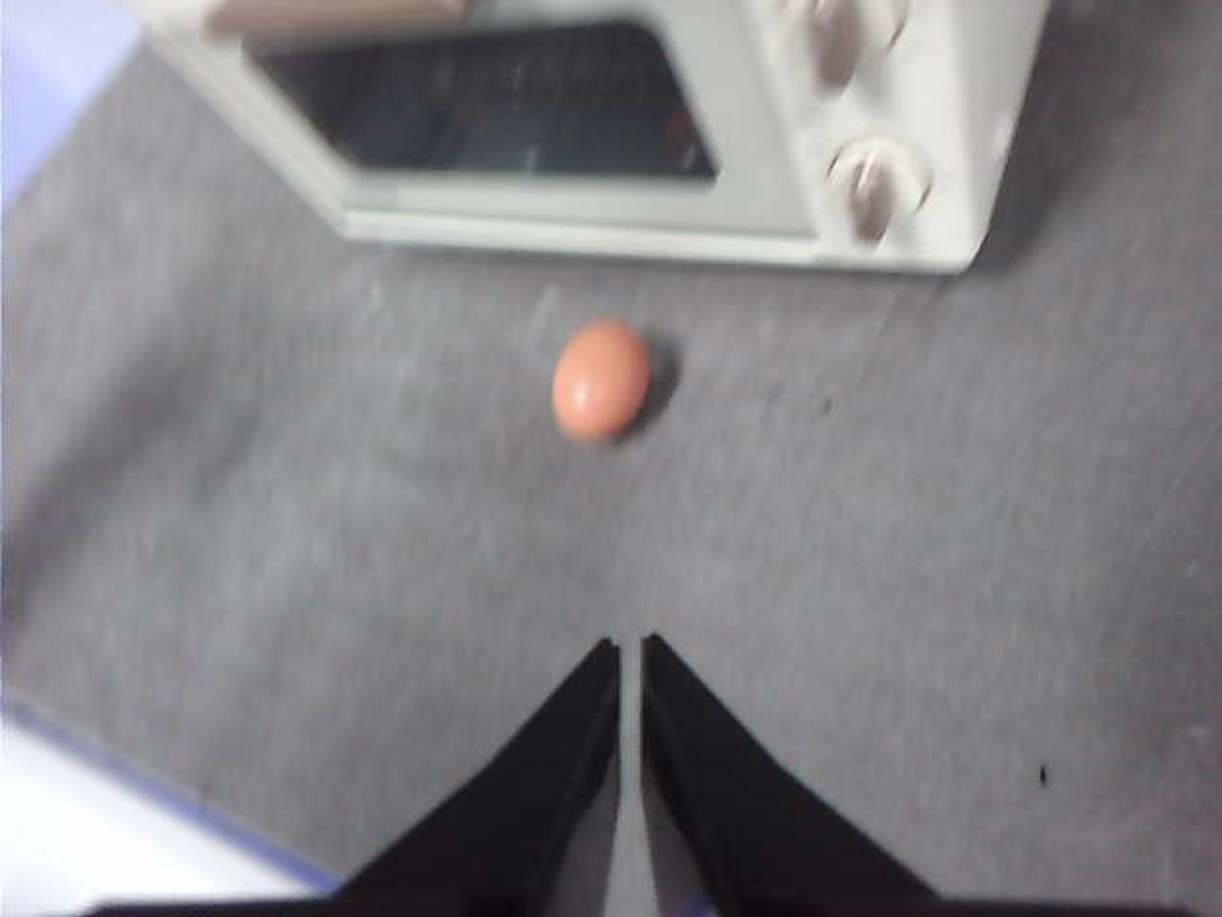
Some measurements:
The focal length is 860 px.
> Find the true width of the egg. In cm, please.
about 4.2 centimeters
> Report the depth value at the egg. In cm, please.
about 38.1 centimeters
